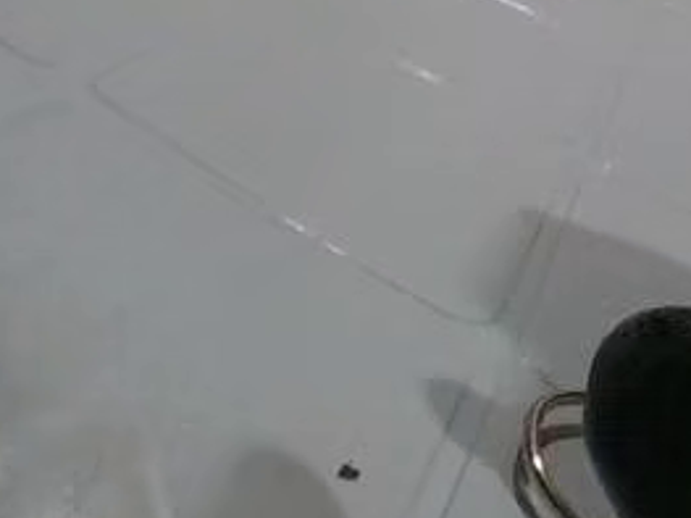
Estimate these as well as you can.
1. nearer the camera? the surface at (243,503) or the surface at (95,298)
The surface at (243,503).
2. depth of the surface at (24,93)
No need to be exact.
About 229 mm.
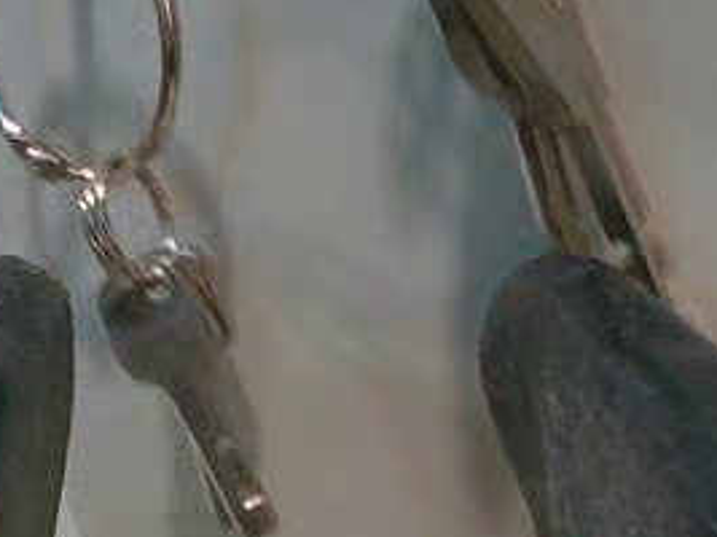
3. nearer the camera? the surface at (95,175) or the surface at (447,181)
The surface at (447,181).
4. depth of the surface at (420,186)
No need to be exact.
About 116 mm.
